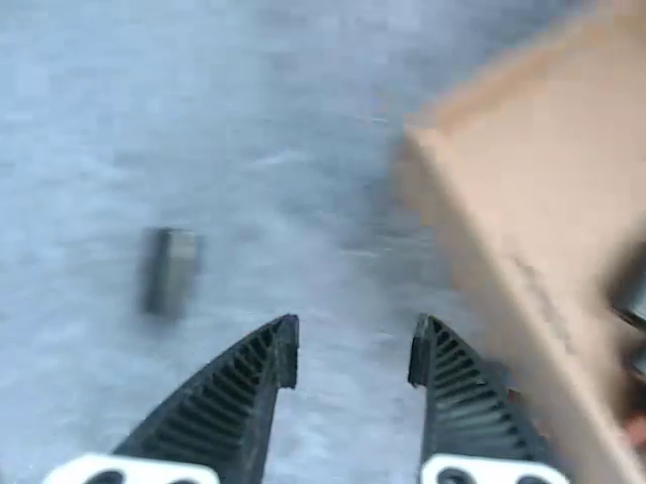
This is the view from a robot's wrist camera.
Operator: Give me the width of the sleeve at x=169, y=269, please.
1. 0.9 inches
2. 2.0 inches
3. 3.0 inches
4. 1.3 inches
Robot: 1.
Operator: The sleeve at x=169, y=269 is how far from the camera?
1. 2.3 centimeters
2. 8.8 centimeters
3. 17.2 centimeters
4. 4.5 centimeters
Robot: 3.
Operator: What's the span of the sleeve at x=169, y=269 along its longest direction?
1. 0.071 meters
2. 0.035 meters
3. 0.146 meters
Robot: 2.
